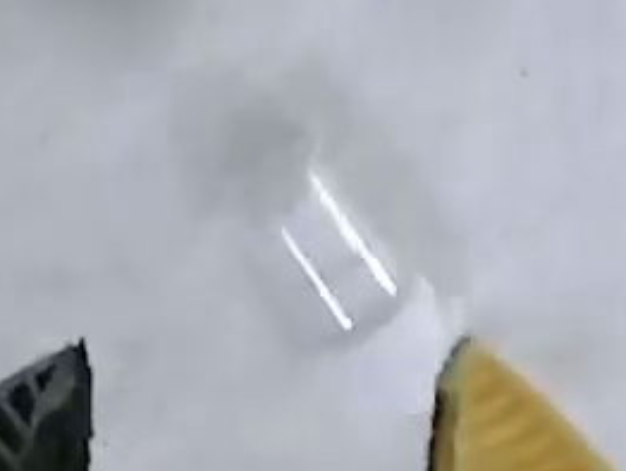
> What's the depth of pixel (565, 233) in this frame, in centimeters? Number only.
19.7
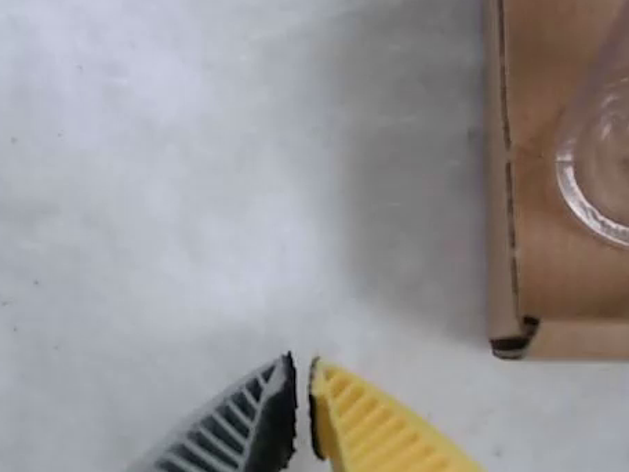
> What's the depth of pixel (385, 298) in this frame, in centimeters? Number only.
16.5
